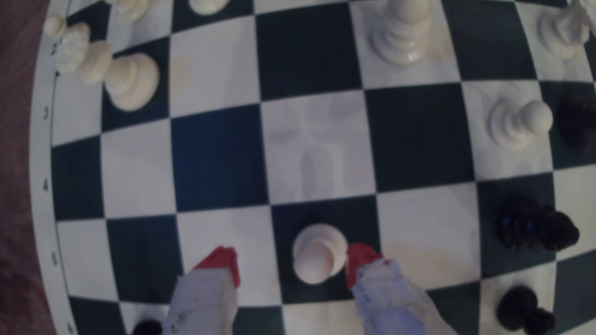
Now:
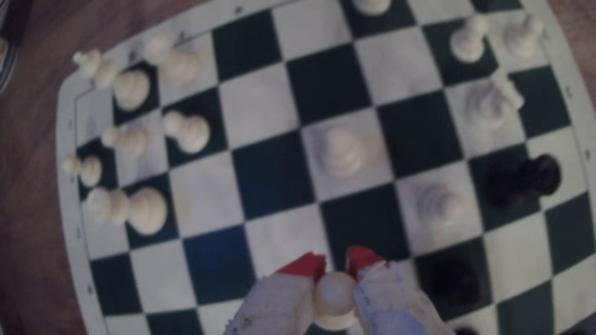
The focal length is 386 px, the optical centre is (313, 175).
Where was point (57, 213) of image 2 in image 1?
[29, 93]
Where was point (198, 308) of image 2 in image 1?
[174, 217]
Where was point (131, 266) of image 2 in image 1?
[99, 153]
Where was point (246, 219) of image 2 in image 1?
[262, 99]
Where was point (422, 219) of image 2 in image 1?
[491, 134]
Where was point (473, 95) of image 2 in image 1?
[545, 17]
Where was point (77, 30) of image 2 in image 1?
out of view
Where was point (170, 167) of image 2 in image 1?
[174, 30]
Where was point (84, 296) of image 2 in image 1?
[38, 194]
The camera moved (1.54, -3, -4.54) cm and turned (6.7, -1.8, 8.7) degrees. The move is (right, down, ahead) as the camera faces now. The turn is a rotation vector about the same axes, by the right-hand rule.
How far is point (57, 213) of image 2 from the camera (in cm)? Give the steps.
Same point in image 1: (29, 93)
Lens distortion: too large to triangulate
Depth ≈ 20.0 cm
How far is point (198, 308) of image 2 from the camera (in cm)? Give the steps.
Same point in image 1: (174, 217)
Lens distortion: too large to triangulate
Depth ≈ 18.1 cm
